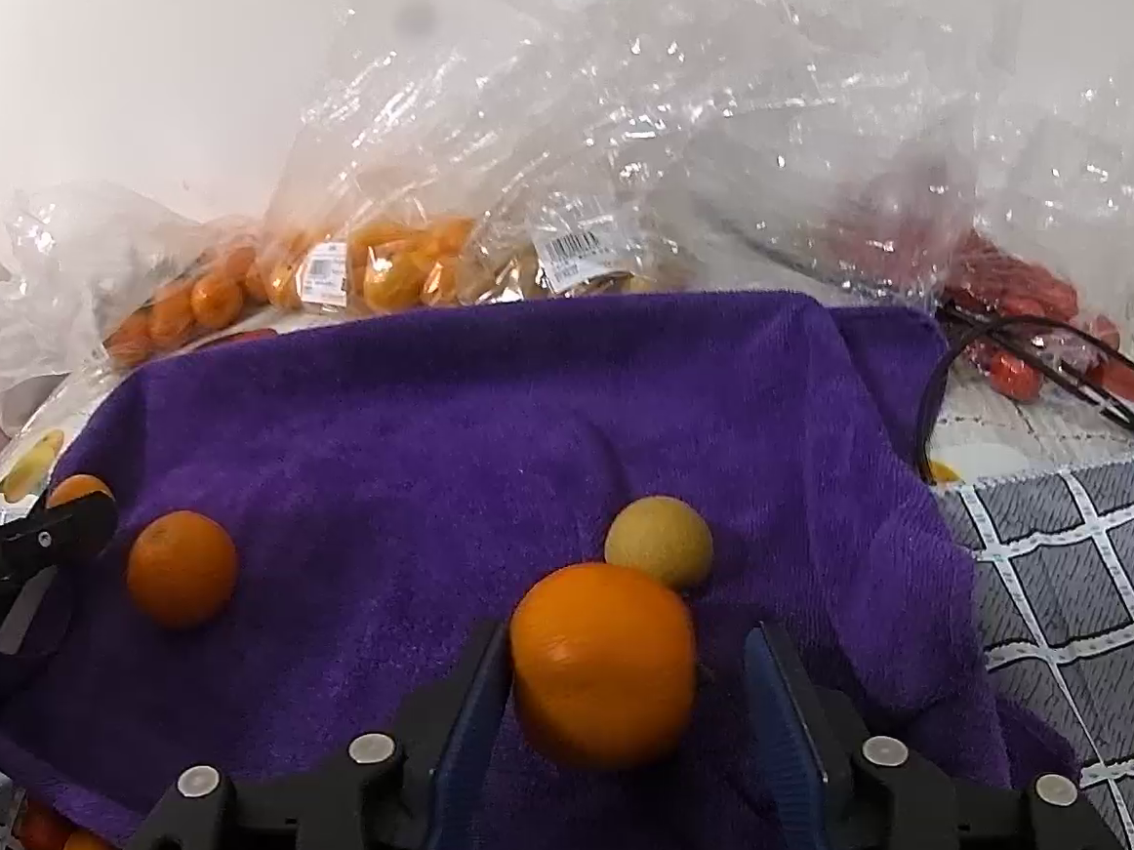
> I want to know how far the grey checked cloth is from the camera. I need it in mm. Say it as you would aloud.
one hundred thirty-four millimetres
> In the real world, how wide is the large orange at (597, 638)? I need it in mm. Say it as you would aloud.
thirty-four millimetres
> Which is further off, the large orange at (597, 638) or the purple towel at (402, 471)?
the purple towel
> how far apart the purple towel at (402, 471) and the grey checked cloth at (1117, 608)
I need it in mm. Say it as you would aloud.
two hundred forty-three millimetres
